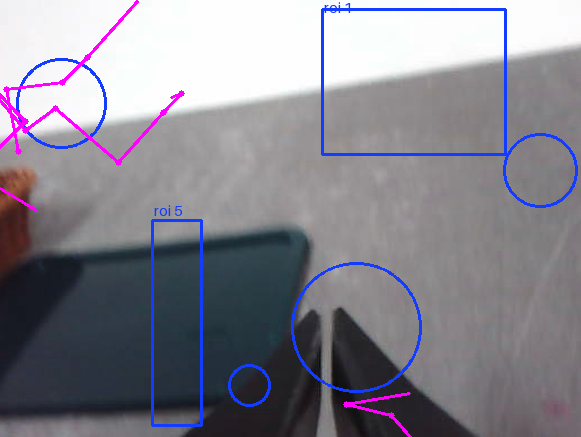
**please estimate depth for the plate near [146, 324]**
14.2 inches

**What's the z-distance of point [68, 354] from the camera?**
14.0 inches

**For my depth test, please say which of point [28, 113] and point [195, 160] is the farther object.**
point [28, 113]

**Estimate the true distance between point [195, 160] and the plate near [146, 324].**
10.9 inches

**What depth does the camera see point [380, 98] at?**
24.7 inches

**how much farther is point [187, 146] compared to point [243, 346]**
12.9 inches

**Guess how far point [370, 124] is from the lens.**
22.5 inches

